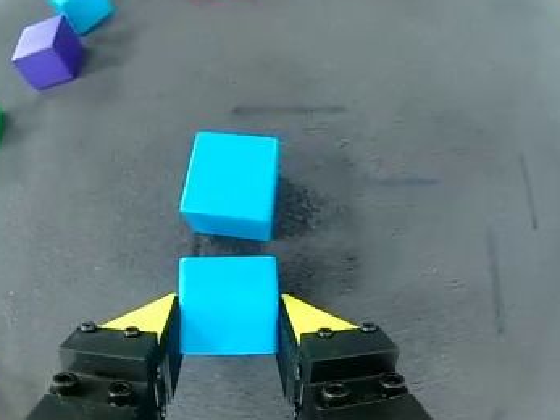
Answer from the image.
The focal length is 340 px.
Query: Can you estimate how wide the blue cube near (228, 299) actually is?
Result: 2.8 centimetres
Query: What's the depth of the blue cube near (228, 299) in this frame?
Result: 9.4 centimetres
